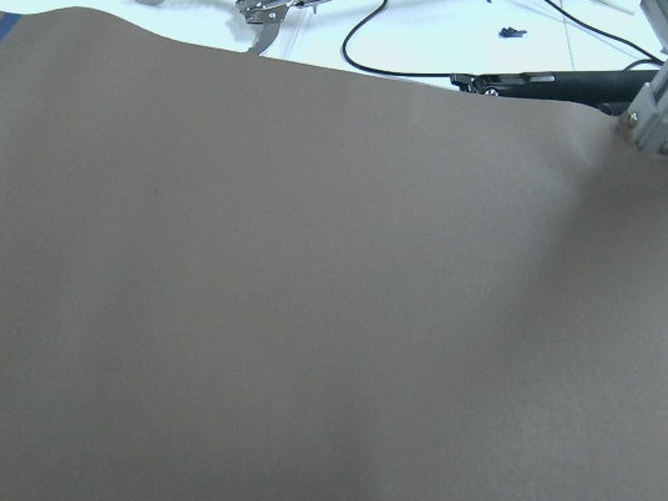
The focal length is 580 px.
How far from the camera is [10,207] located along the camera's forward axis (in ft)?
0.86

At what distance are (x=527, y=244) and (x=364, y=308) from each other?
0.302 feet

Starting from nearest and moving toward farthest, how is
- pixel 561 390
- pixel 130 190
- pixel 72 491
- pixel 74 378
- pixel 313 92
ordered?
pixel 72 491 < pixel 74 378 < pixel 561 390 < pixel 130 190 < pixel 313 92

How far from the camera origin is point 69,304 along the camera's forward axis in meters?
0.24

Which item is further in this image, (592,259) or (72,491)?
(592,259)

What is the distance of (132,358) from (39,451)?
45 millimetres

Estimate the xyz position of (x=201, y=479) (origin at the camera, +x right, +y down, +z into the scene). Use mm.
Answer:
(-47, 81, 202)

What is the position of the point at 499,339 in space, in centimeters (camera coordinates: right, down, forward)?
(7.2, 3.9, 25.1)

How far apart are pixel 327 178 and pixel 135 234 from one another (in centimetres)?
9.7

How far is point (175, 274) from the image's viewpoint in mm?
251

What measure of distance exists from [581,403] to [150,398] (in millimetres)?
172

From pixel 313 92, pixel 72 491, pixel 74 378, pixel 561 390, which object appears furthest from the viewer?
pixel 313 92

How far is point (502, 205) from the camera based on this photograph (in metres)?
0.30

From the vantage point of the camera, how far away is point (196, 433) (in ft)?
0.69

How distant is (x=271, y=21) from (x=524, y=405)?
417 mm

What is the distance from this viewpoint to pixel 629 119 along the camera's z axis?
337 millimetres

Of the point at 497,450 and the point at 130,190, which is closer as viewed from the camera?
the point at 497,450

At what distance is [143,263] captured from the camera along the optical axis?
0.25 metres

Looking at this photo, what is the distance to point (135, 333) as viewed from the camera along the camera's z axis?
0.23m

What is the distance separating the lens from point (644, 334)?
261 millimetres

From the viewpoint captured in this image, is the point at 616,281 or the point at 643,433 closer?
the point at 643,433

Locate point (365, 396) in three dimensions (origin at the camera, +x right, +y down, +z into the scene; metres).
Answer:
(0.013, 0.058, 0.228)

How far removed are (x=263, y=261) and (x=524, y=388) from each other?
0.12 m
